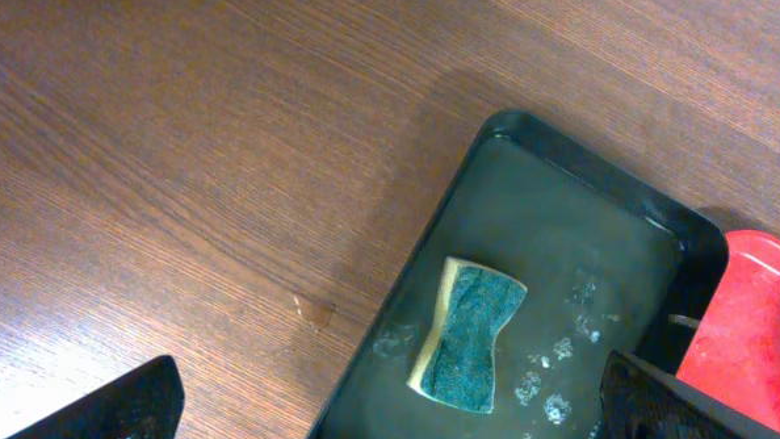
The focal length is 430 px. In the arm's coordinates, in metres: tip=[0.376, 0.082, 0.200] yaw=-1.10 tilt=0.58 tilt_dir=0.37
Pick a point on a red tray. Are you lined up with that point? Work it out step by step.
Red tray: at (745, 364)
Where the gripper would land: (375, 308)
Gap right in the picture ≈ 0.276 m
Gap up in the picture ≈ -0.040 m
Picture right, in the arm's axes = (cos(yaw), sin(yaw)) = (cos(-1.10), sin(-1.10)) = (0.454, -0.891)
Picture up, in the arm's axes = (-sin(yaw), cos(yaw)) = (0.891, 0.454)
Move = gap right * picture right + gap up * picture up = 0.276 * (0.454, -0.891) + (-0.040) * (0.891, 0.454) = (0.090, -0.264) m
Goal = tip + move = (0.376, 0.082) + (0.090, -0.264) = (0.466, -0.182) m
Distance to move = sqrt(0.090^2 + (-0.264)^2) = 0.279 m
Lined up (within 0.02 m)? 0.279 >= 0.02, so no
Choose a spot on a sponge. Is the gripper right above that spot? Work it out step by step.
Sponge: at (479, 295)
Where the gripper would land: (375, 308)
Gap right in the picture ≈ 0.067 m
Gap up in the picture ≈ 0.012 m
Picture right, in the arm's axes = (cos(yaw), sin(yaw)) = (cos(-1.10), sin(-1.10)) = (0.454, -0.891)
Picture up, in the arm's axes = (-sin(yaw), cos(yaw)) = (0.891, 0.454)
Move = gap right * picture right + gap up * picture up = 0.067 * (0.454, -0.891) + 0.012 * (0.891, 0.454) = (0.041, -0.054) m
Goal = tip + move = (0.376, 0.082) + (0.041, -0.054) = (0.417, 0.028) m
Distance to move = sqrt(0.041^2 + (-0.054)^2) = 0.068 m
Lined up (within 0.02 m)? 0.068 >= 0.02, so no
